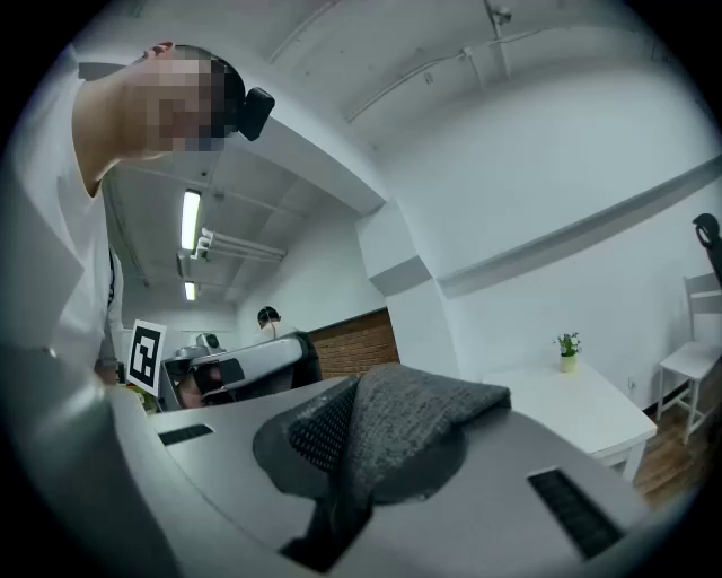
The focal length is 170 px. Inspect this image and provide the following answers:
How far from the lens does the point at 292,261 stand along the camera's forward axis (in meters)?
2.60

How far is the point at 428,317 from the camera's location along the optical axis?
1.12m

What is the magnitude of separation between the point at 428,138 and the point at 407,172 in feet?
1.40

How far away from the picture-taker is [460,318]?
1.12 m

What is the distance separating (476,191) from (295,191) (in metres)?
2.13

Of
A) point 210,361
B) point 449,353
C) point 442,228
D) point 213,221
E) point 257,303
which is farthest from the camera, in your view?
point 257,303

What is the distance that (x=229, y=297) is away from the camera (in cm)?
463.1

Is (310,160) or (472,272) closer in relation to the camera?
(310,160)

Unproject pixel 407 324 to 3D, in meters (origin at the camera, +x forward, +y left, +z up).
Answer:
(1.222, -0.347, -0.257)

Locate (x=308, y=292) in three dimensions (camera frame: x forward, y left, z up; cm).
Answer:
(222.9, 70.4, -4.1)

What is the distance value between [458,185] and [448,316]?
0.98m

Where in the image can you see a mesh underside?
(322, 438)

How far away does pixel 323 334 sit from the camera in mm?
2174

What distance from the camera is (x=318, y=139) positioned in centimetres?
78.5

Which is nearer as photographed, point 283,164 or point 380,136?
point 283,164

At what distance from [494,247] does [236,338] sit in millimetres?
6531

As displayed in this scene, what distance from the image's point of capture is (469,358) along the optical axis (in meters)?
1.05

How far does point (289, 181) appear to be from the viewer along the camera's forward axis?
1.92 meters
